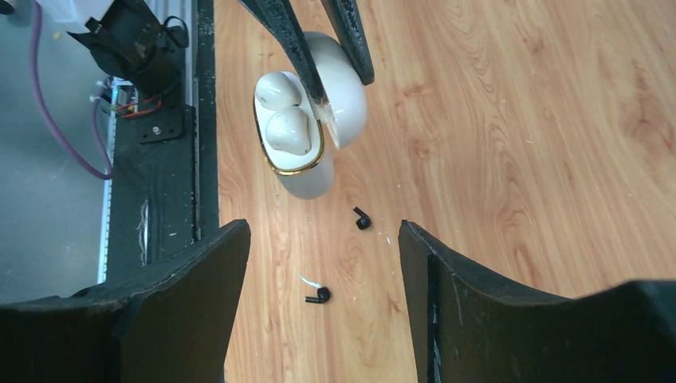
(1) For alignment with the small white rounded case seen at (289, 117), what lateral step should the arm take?
Solution: 9 millimeters to the left.
(2) In this picture, how far from the camera is the small white rounded case?
Solution: 117 millimeters.
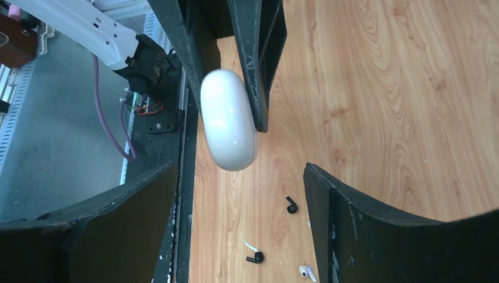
(3) For alignment with the black earbud seen at (293, 207), what lateral step should the arm take?
Solution: 86 millimeters to the right.
(4) In this picture, how far from the camera is the black earbud seen at (293, 207)?
Solution: 431 millimeters.
